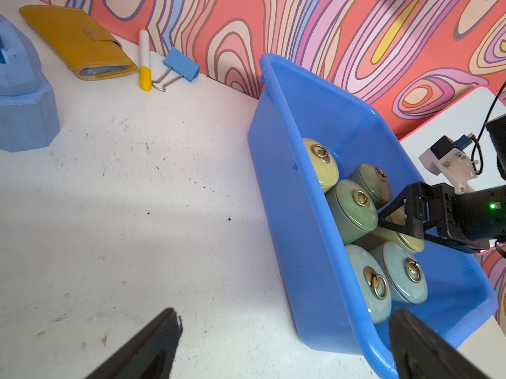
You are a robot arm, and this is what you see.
Operator: To bring the tea canister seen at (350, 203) into the middle of the view after focusing on the yellow wallet, should I tell the operator to pan left or right?
Robot: Right.
Operator: To back away from the yellow wallet, should the gripper move toward the left or right side of the image?
Robot: Right.
Operator: Panning which way, right or left, would be a mistake if you want the tea canister centred in the shot?
Robot: Left.
